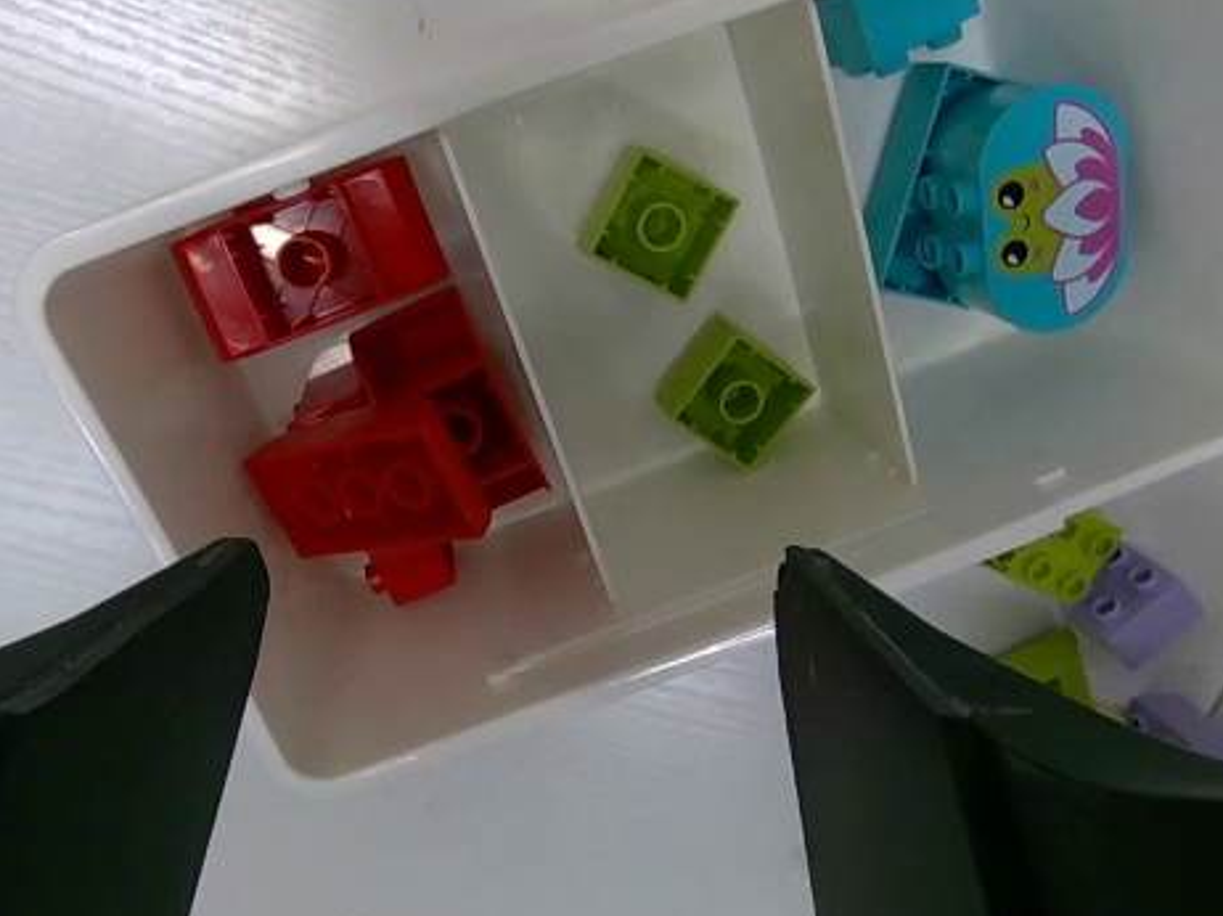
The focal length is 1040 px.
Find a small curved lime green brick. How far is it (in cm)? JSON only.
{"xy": [660, 218], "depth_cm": 28.6}
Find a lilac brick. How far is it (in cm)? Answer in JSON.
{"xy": [1136, 607], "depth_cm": 35.0}
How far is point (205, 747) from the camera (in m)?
0.128
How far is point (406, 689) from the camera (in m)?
0.266
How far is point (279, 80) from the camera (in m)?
0.277
